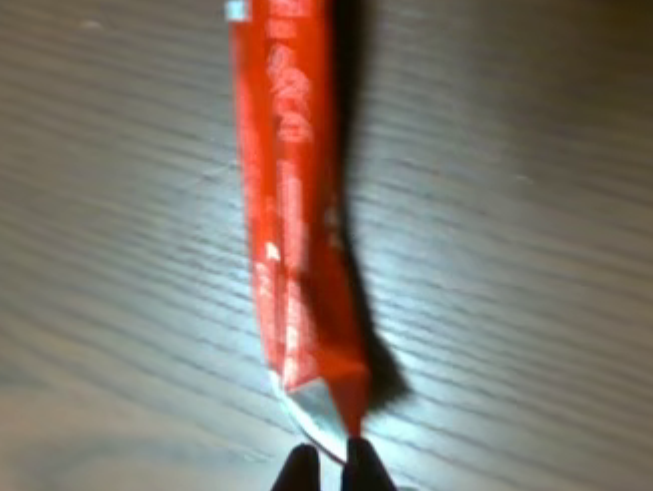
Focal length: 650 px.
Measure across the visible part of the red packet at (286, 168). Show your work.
Physical size: about 2.1 cm
Opposite edges: (246, 172), (340, 163)
Size in pixels = sqrt((340 - 246)^2 + (172 - 163)^2) = 94 px
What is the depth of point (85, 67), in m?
0.161
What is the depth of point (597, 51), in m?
0.131
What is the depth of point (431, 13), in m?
0.136
